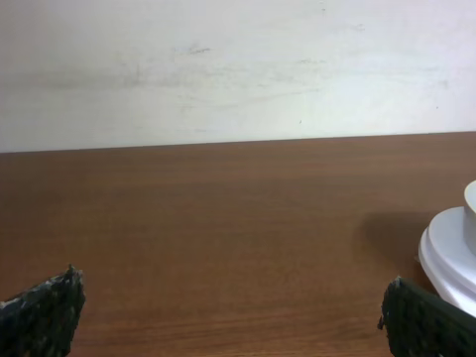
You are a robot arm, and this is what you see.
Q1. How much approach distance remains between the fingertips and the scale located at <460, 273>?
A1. 140 millimetres

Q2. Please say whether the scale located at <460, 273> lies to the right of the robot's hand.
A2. yes

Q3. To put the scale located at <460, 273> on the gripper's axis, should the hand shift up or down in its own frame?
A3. down

